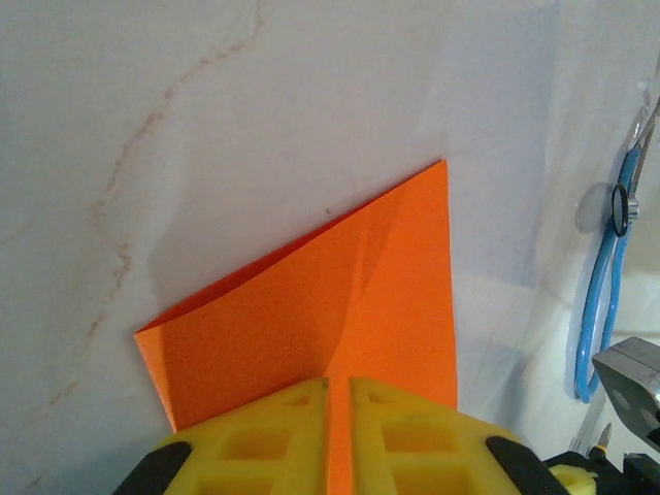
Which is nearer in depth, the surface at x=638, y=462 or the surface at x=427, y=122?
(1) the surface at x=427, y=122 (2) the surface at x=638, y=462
1
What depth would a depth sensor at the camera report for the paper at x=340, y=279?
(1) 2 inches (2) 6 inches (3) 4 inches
3
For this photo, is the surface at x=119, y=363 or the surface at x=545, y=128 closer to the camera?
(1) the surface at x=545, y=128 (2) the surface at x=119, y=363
2
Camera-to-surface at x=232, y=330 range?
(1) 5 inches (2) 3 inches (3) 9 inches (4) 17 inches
2
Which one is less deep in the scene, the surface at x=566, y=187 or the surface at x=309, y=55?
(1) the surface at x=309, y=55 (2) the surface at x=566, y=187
1
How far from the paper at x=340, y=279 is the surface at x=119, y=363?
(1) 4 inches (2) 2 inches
2
